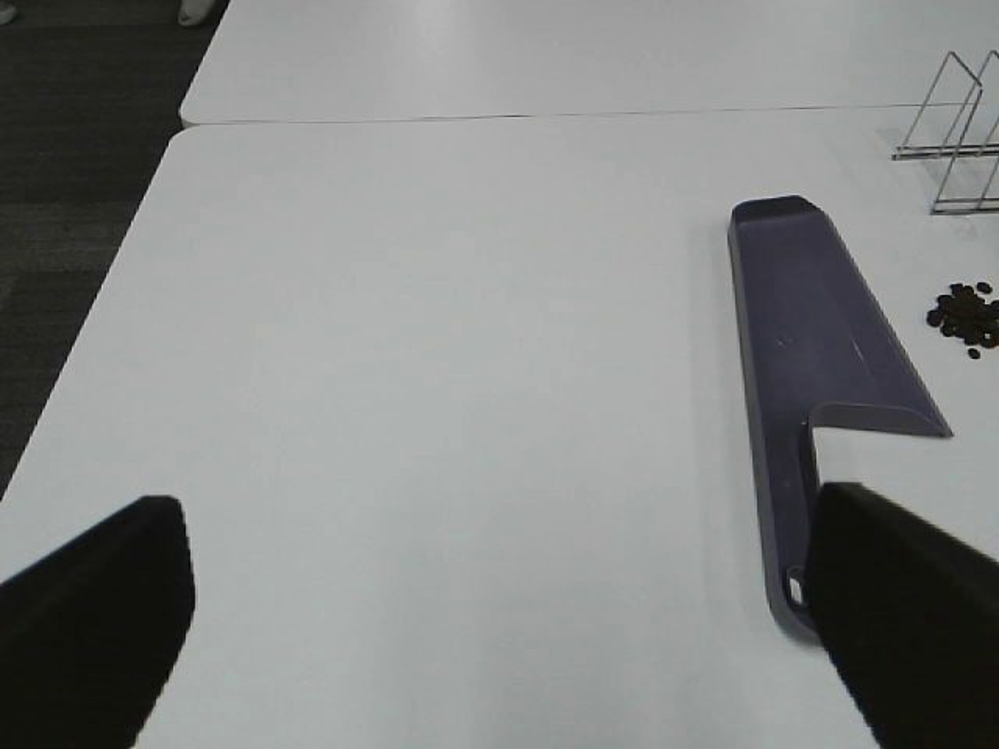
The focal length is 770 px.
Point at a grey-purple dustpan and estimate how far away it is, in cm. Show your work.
Pixel: (812, 345)
Edge pixels: (749, 423), (934, 404)
Size in pixels = √((934 - 749)² + (423 - 404)²) = 186 px
True size ≈ 11.6 cm
Depth = focal length · true size / size in pixels = 770 · 11.6 / 186 = 48.0 cm
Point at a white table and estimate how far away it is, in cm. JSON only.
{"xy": [439, 345], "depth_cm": 50.0}
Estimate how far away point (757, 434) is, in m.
0.450
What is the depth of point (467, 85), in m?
0.702
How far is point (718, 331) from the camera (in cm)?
50.9
